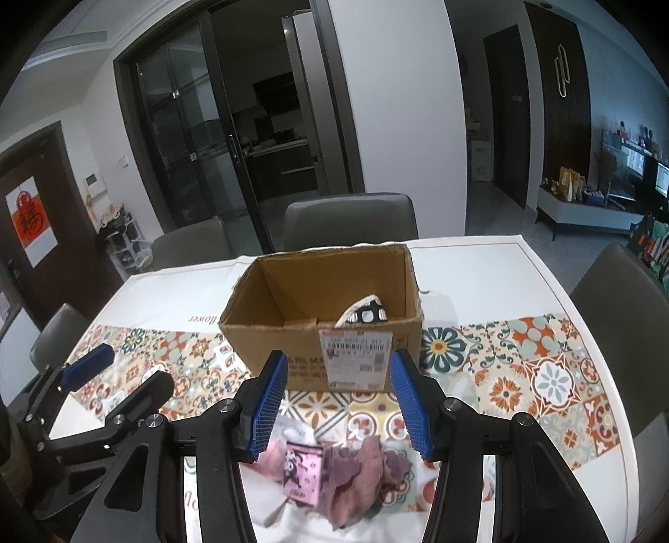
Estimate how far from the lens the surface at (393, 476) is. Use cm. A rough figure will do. About 21 cm from the camera.
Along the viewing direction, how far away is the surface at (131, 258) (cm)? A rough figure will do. The depth is 158 cm.
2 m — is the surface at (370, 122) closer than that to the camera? Yes
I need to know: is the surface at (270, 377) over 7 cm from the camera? Yes
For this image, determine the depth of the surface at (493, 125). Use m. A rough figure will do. Around 2.36 m.
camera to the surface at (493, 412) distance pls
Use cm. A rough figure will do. 27 cm or so.
